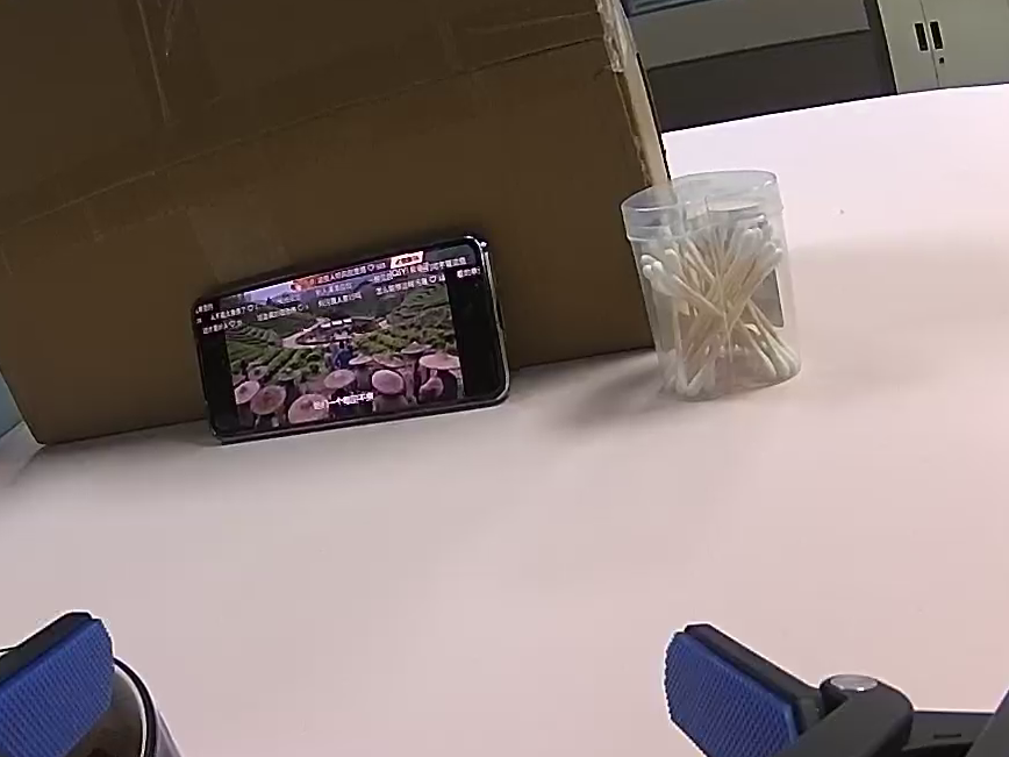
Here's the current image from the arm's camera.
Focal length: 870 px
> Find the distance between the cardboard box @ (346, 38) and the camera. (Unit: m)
0.391 m.
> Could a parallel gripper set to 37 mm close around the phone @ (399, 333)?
No.
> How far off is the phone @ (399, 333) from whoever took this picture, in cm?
42.1 cm.
